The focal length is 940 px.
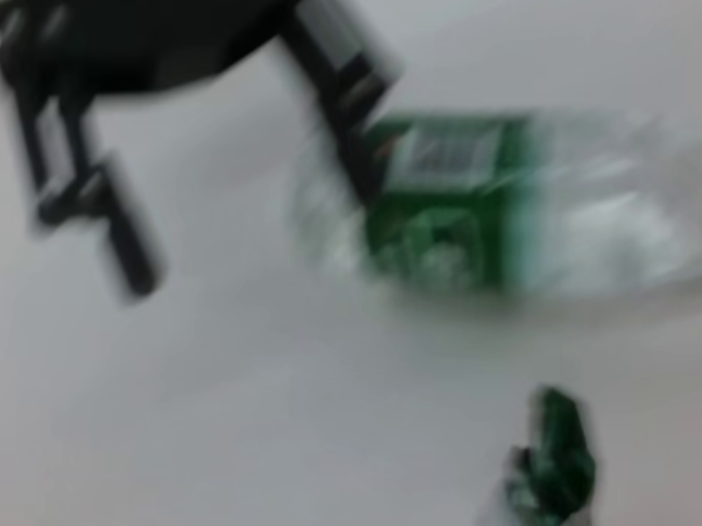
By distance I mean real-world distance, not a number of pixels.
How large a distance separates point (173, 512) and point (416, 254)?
0.120 meters

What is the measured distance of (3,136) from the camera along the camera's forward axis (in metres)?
0.502

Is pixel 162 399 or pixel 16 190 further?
pixel 16 190

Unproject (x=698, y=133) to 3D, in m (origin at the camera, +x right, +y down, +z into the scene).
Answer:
(0.137, -0.052, 0.375)

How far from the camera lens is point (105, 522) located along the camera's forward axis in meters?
0.329

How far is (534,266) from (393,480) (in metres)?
0.084

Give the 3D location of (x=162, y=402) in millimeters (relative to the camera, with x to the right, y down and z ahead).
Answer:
(-71, 52, 357)

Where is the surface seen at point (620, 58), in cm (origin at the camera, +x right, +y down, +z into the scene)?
(11.8, -9.0, 41.4)

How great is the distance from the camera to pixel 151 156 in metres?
0.458

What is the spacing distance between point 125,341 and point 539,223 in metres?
0.175

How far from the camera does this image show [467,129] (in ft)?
1.047

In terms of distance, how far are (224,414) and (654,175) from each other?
171 mm

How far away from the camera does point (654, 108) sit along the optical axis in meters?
0.389

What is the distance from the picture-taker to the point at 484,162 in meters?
0.310

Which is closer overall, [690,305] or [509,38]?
[690,305]

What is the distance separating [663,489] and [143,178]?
27.4 centimetres

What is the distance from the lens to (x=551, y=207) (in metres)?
0.308

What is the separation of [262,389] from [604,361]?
122 millimetres

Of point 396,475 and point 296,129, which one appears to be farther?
point 296,129

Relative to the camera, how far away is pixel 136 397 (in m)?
0.362

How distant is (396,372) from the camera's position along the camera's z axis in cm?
33.7
